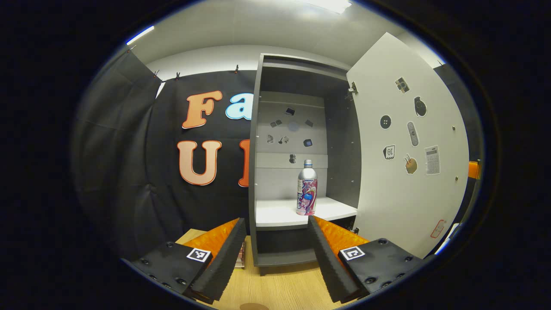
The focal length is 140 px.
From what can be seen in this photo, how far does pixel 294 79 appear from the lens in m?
0.49

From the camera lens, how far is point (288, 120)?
0.67m

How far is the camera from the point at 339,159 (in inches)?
21.88

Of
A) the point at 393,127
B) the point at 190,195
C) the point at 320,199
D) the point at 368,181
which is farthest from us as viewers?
the point at 190,195

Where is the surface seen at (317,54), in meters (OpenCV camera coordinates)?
(0.411, -1.206, 1.014)

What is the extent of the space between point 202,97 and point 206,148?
421mm

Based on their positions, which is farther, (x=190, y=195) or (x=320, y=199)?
(x=190, y=195)

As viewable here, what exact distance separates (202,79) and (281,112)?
2.417 feet

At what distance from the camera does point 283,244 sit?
486 millimetres

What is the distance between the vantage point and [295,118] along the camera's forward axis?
2.206 ft

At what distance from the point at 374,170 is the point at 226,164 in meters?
0.72

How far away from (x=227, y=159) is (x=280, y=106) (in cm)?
44.1

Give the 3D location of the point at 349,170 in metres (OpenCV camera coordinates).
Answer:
(0.272, 0.057, 0.483)

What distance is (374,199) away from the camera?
320 millimetres

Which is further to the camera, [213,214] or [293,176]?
[213,214]

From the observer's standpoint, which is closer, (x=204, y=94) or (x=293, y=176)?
(x=293, y=176)

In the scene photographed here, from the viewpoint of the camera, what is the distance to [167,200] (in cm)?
67.9

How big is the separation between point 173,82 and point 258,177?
1.13 metres

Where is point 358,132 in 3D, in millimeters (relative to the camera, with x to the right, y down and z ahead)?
(281, -100, 422)

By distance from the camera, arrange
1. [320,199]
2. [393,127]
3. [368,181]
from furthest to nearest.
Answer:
[320,199], [368,181], [393,127]

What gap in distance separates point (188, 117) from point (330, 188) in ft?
3.20

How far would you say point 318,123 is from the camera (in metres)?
0.69
